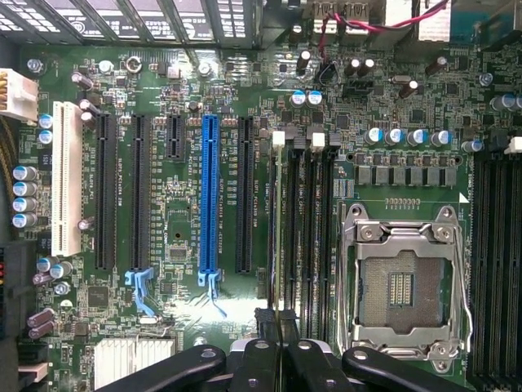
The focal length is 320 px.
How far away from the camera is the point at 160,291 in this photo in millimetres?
193

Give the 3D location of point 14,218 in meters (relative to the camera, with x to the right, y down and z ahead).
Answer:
(-0.140, 0.011, 0.182)

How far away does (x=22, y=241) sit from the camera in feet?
0.594

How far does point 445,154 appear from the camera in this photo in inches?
7.67

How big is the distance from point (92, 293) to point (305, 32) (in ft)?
0.654

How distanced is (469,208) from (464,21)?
109mm

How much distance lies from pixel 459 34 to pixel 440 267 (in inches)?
5.51

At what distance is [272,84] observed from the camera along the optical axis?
0.631 feet

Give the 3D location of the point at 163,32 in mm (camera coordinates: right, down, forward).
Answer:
(-54, -93, 177)

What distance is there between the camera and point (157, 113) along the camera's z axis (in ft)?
0.627

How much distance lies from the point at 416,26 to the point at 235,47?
9.9 cm

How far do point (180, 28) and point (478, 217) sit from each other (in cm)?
20.6

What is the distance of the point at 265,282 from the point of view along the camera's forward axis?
0.636ft

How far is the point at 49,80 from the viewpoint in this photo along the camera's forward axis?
189 millimetres

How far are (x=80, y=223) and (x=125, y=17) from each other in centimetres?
11.3

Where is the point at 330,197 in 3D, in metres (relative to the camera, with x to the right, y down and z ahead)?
(0.042, -0.002, 0.192)

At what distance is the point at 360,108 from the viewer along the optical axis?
0.635 ft

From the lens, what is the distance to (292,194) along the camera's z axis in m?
0.192
